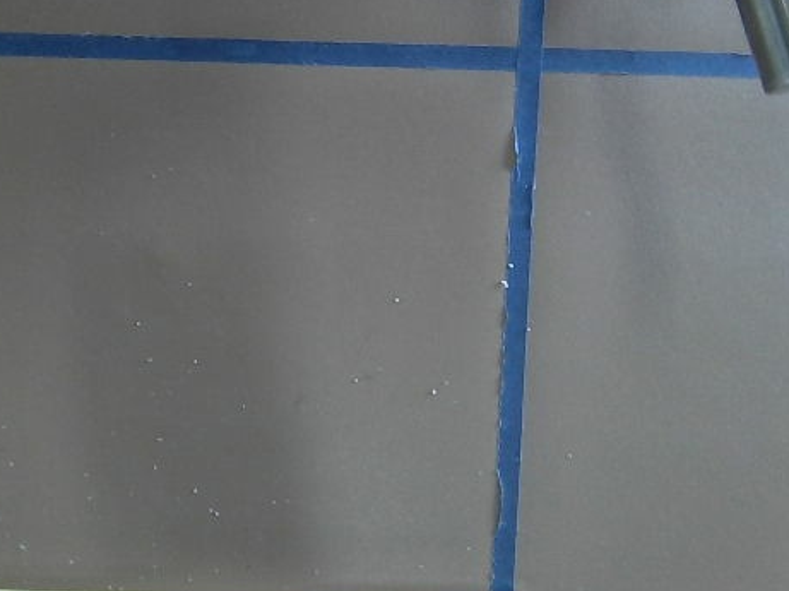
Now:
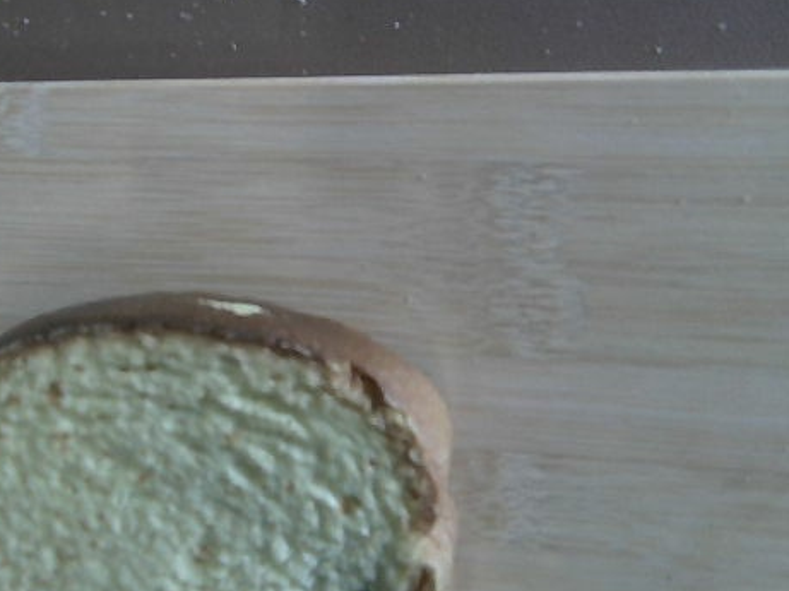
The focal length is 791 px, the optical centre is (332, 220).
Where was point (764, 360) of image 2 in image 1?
out of view
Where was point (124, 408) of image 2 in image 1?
out of view
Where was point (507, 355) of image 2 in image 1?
out of view
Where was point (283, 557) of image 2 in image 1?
out of view
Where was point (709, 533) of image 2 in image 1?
out of view
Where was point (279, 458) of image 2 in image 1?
out of view
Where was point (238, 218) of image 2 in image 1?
out of view
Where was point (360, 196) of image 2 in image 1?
out of view
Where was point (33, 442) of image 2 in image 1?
out of view
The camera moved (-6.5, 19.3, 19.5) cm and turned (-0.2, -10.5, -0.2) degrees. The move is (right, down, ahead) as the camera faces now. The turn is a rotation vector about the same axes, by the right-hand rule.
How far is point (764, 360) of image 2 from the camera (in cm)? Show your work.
Same point in image 1: out of view, so can't triangulate
Estimated depth ≈ 14.7 cm
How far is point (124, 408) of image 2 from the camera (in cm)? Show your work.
Same point in image 1: out of view, so can't triangulate
Estimated depth ≈ 15.0 cm
